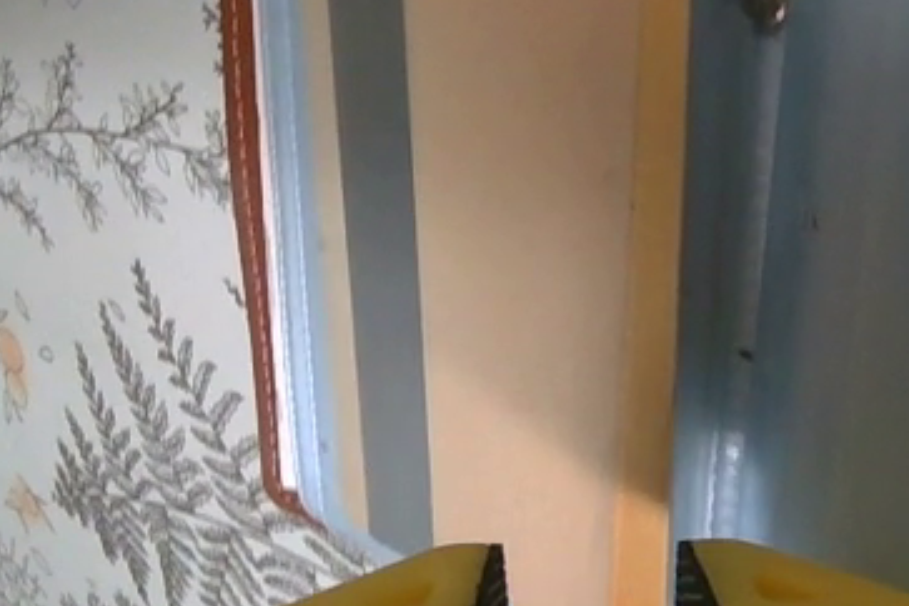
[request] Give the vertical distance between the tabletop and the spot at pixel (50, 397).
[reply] 0.0 centimeters
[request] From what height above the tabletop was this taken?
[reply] 8.7 centimeters
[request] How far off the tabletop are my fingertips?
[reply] 2.4 centimeters
